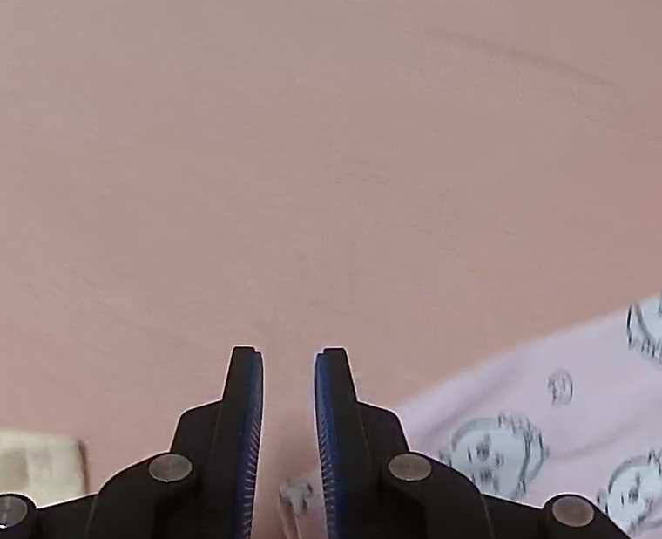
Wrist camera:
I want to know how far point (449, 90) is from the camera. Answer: 266 millimeters
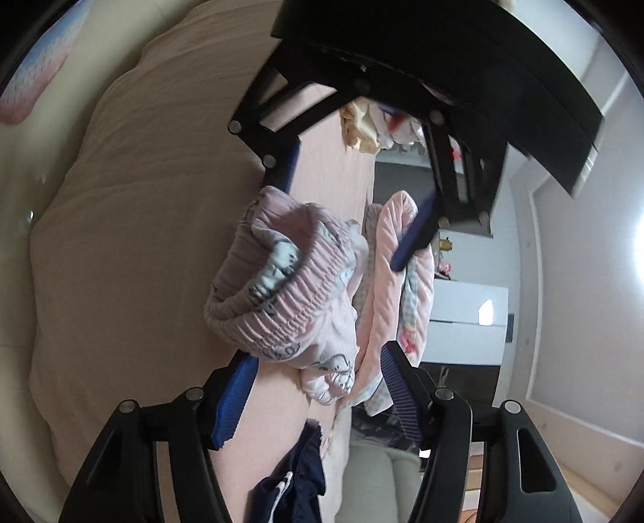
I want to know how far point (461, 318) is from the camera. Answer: 2091 millimeters
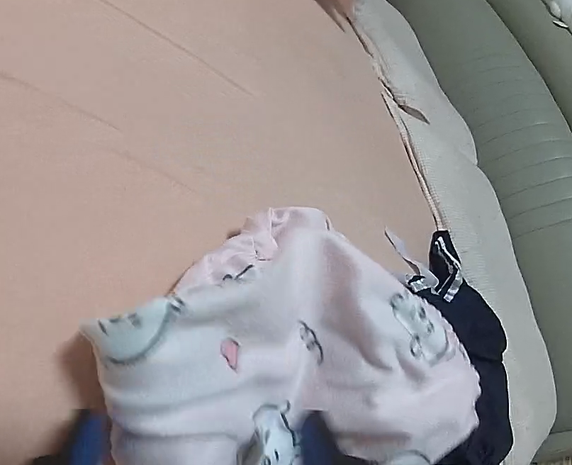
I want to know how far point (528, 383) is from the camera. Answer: 700 millimeters
